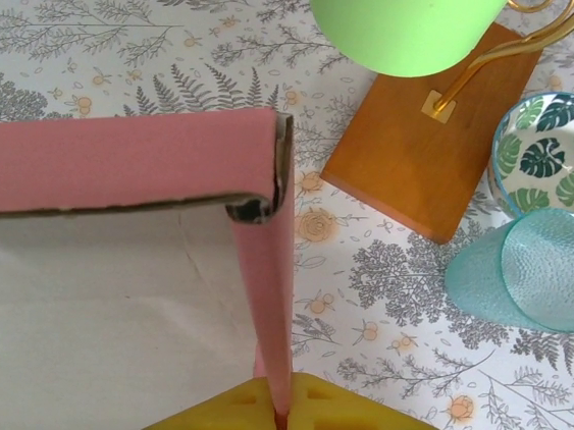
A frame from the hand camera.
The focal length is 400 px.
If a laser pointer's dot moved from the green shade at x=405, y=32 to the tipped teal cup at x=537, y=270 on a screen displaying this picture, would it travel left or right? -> Right
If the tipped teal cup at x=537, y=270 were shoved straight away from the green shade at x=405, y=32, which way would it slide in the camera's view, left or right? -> Right
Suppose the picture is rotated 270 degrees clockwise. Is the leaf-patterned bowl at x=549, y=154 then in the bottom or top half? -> Top
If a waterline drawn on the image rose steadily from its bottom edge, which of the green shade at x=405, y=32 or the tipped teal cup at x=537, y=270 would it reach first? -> The tipped teal cup
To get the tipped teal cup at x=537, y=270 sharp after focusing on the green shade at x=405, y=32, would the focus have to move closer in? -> No
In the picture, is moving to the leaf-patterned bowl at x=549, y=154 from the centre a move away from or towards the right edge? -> Towards
